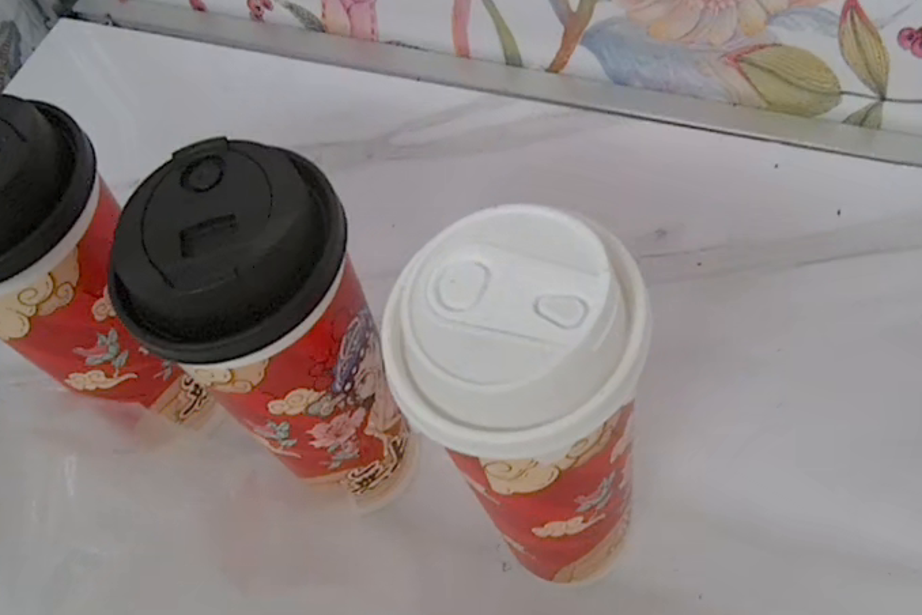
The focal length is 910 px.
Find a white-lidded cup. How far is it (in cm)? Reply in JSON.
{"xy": [516, 312], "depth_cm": 28.8}
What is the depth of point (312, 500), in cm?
47.3
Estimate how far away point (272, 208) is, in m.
0.322
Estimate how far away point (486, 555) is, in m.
0.445
